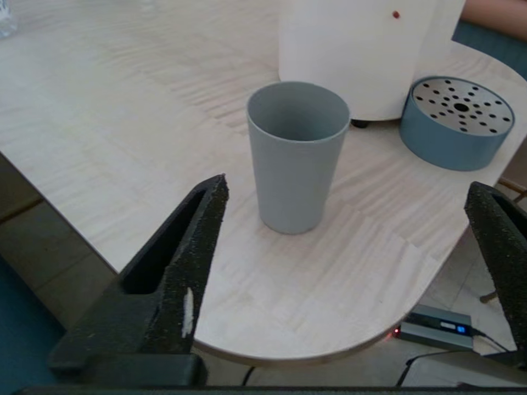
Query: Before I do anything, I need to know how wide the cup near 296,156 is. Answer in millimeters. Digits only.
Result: 67
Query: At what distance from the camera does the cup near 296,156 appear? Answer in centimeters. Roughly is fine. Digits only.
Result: 26
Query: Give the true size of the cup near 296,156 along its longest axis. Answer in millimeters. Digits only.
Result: 132
